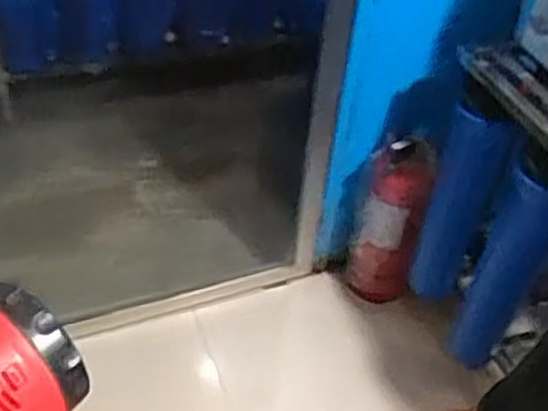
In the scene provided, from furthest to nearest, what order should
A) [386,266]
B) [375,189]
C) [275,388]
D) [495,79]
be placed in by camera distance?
[275,388] > [386,266] > [375,189] > [495,79]

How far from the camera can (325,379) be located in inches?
82.09

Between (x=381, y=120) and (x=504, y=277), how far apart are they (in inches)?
16.96

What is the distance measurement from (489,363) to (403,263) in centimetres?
32.0

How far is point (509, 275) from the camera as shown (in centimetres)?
146.7

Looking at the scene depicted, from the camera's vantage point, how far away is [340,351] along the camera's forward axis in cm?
208.3

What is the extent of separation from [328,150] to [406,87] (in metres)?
0.22

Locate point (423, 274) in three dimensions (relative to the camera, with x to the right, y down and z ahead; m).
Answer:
(0.335, 0.155, 1.660)

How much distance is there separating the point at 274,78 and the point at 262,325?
0.99 metres

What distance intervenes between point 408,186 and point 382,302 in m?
0.38

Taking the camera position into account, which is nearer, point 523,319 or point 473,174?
point 473,174

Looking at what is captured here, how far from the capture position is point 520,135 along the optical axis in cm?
147.9

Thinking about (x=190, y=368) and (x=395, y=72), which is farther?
(x=190, y=368)

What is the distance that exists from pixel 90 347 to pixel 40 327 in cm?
138.2

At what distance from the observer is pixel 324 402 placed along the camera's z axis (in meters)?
2.10

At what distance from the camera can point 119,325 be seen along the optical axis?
66.17 inches

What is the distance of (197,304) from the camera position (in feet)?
5.83

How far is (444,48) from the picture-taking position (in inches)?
62.12

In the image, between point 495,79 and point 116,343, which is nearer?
point 495,79

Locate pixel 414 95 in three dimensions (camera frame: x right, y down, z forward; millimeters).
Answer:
(309, -242, 1631)

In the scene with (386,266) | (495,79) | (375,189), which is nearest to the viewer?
(495,79)

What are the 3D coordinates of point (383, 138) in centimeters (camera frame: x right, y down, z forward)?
(25.1, -15.5, 169.9)

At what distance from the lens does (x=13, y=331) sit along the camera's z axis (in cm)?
32.3
